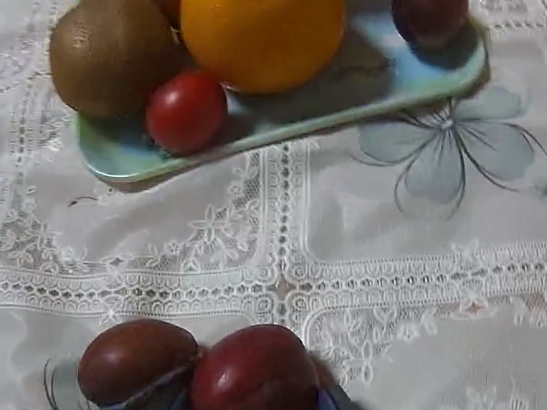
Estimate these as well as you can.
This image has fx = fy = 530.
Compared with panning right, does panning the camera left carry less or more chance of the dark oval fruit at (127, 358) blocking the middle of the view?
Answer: more
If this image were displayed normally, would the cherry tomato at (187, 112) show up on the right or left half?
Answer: left
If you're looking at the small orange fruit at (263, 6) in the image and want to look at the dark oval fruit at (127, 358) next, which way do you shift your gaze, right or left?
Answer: left
